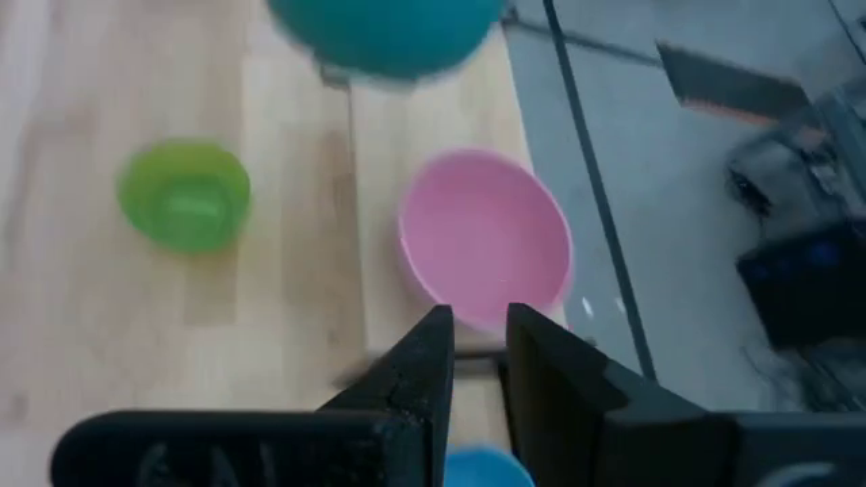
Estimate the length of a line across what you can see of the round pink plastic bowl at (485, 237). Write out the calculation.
Actual span ≈ 14.3 cm
Opposite edges: (410, 189), (564, 294)
Span in the image = √((564 - 410)² + (294 - 189)²) = 186 px
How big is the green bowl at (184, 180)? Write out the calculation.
Actual span ≈ 11.4 cm
Opposite edges: (184, 140), (184, 250)
Span in the image = 250 - 140 = 110 px
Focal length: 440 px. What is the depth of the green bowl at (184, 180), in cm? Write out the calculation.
Depth = focal length × actual span / span in the image = 440 × 11.4 / 110 = 45.6 cm
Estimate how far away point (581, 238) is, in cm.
178.6
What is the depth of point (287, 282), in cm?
48.2
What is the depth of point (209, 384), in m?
0.42
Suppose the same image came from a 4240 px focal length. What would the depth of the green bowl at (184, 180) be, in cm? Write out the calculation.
Depth = focal length × actual span / span in the image = 4240 × 11.4 / 110 = 439.4 cm
